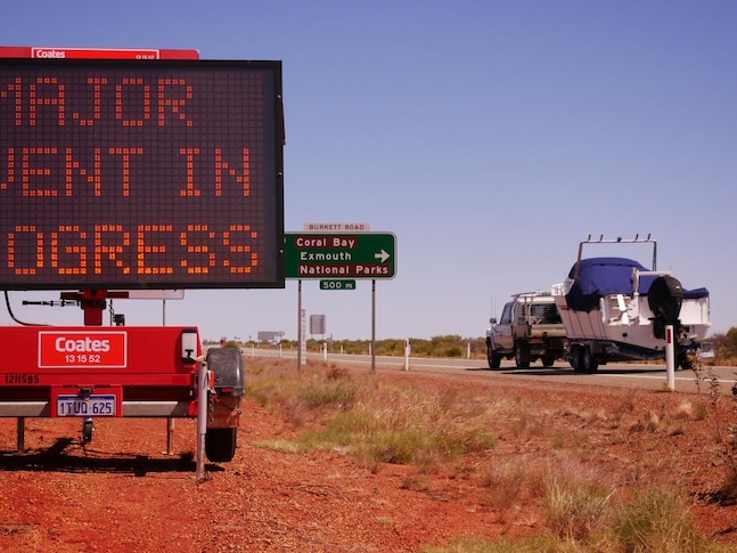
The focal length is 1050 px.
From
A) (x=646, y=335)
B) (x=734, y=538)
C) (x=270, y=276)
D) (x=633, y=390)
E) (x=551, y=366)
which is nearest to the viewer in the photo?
(x=734, y=538)

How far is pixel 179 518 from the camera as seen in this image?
26.6ft

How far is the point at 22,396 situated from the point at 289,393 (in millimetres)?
13152

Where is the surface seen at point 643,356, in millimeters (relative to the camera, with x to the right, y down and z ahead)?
(8137, 2364, 31027)

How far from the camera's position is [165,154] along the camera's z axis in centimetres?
1024

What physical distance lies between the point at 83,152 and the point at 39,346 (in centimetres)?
191

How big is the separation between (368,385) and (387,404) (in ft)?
18.3

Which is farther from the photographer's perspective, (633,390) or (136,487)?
(633,390)

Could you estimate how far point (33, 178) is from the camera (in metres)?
10.1

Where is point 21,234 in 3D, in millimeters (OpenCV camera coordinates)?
(-3303, -401, 9955)

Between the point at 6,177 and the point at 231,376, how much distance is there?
2894 mm

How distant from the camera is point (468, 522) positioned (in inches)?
379

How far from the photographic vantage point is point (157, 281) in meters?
10.1

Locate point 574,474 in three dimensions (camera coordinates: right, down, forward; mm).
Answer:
(2148, 2065, 10905)

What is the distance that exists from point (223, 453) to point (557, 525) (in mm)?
3703

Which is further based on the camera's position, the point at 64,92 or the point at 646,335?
the point at 646,335

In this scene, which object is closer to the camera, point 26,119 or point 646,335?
point 26,119

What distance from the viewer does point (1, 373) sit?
32.3 ft

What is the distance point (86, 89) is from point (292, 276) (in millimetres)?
20822

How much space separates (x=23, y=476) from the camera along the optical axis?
9.77m

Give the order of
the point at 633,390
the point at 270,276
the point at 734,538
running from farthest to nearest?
the point at 633,390 > the point at 270,276 > the point at 734,538

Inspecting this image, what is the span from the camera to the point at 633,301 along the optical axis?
31.0 m

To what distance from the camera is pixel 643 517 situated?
878 cm
